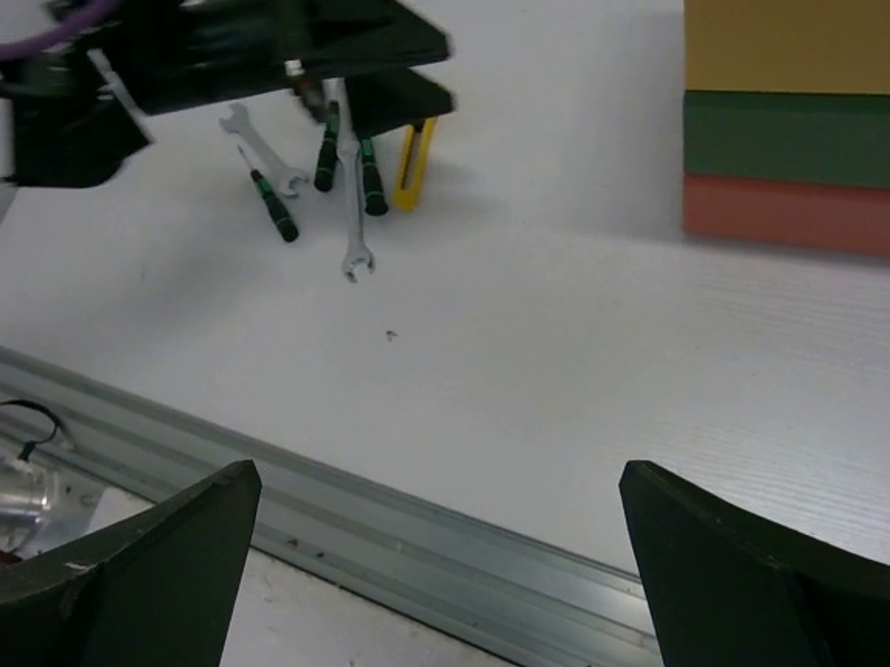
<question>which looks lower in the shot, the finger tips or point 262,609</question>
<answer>point 262,609</answer>
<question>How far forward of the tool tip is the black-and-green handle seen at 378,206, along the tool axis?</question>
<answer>383 mm</answer>
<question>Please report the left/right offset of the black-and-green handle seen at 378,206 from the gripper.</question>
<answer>left: 53 mm</answer>
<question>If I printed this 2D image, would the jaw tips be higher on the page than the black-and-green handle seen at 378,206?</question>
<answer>no</answer>
